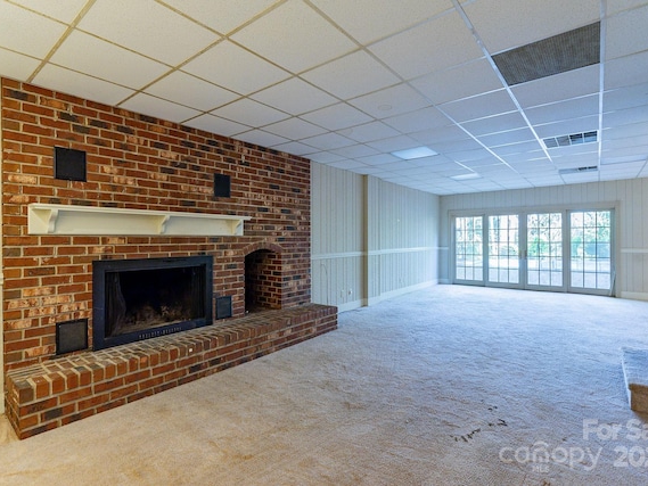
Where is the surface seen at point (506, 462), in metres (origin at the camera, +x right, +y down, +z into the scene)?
(1.06, 1.27, 2.00)

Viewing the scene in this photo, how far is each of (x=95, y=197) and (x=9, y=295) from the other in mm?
1001

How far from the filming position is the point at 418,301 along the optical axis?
7197mm

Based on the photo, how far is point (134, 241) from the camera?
3.50 meters

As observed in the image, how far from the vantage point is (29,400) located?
2421mm

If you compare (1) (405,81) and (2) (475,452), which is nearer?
(2) (475,452)

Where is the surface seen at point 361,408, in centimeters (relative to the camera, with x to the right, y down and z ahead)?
(29, 127, 270)

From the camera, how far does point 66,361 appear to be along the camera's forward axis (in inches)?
115

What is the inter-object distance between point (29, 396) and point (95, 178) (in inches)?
71.8

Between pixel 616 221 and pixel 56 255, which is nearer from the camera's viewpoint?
pixel 56 255

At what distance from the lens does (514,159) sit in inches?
216

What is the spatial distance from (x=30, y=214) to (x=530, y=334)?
5.60 meters

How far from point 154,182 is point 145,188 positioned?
115mm

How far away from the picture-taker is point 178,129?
12.6 feet

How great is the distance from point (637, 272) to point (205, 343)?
860 cm

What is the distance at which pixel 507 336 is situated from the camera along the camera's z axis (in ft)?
14.9

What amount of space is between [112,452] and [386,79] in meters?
3.22

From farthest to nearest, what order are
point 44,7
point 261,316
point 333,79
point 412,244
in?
point 412,244, point 261,316, point 333,79, point 44,7

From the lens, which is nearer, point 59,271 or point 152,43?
point 152,43

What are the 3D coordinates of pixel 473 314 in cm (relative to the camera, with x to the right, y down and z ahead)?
(253, 122, 586)

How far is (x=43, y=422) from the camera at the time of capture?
2.48 metres

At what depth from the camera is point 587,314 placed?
227 inches

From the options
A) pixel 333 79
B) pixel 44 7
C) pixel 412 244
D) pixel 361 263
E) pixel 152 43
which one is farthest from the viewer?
pixel 412 244
